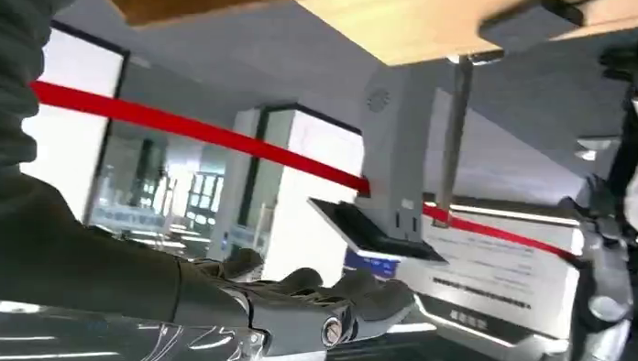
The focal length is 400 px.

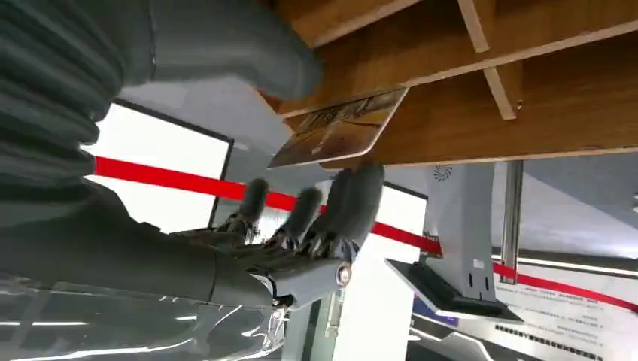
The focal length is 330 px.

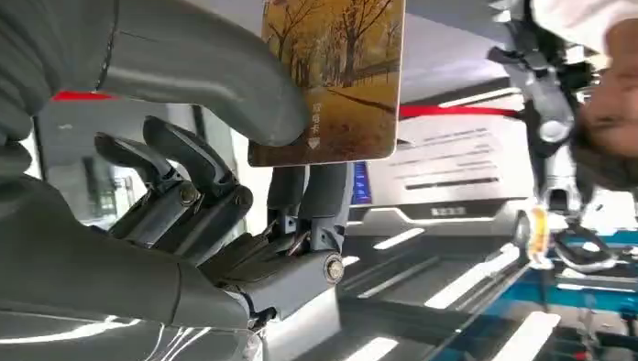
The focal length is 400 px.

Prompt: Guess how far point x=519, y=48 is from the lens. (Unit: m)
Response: ~1.63 meters

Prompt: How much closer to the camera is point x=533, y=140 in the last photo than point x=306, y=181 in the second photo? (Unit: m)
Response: 2.70 meters

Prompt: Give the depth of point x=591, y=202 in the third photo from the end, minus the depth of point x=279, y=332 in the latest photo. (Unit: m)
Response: -2.18 meters

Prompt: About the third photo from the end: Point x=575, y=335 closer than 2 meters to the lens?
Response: yes

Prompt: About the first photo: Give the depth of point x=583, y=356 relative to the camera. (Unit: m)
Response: ~1.46 meters

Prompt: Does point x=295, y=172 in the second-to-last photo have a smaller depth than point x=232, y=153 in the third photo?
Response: no

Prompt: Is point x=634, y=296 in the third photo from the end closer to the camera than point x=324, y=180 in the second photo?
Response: yes

